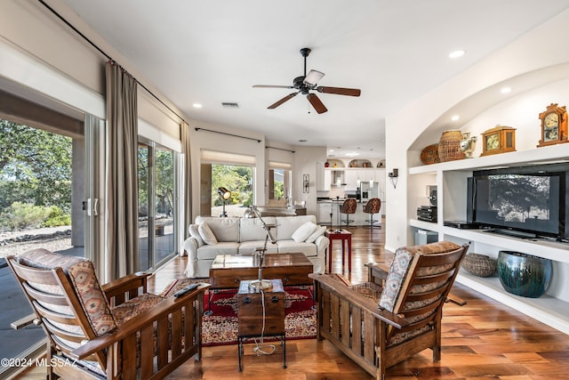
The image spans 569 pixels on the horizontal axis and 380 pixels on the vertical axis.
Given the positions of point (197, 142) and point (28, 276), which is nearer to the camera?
point (28, 276)

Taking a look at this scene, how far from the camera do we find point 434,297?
1.76 meters

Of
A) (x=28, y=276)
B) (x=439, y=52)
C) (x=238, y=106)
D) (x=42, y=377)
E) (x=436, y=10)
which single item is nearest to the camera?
(x=28, y=276)

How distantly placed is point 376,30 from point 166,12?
191 centimetres

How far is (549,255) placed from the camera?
249 centimetres

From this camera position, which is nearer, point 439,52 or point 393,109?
point 439,52

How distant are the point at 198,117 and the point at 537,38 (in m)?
5.38

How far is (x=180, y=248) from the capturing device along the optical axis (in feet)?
17.2

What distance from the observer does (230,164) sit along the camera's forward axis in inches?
268

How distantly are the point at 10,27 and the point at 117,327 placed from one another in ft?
6.72

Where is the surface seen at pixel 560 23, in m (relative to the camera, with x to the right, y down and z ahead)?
(2.43, -1.46, 2.36)

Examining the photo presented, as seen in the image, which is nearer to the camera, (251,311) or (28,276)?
(28,276)

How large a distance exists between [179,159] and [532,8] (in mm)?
5327

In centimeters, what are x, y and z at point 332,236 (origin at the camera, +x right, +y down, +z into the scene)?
(73, 71, 414)

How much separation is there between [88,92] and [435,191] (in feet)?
16.1

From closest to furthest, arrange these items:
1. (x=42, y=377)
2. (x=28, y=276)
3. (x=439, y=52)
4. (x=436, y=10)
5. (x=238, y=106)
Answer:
(x=28, y=276) < (x=42, y=377) < (x=436, y=10) < (x=439, y=52) < (x=238, y=106)

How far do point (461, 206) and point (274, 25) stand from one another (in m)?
3.64

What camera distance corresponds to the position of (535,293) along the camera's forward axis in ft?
9.36

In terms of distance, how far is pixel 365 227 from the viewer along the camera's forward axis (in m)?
9.09

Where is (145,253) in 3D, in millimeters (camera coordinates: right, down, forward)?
(-2138, 970, 4117)

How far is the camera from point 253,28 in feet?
8.26

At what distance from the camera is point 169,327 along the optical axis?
1.76 m

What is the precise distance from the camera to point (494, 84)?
311 cm
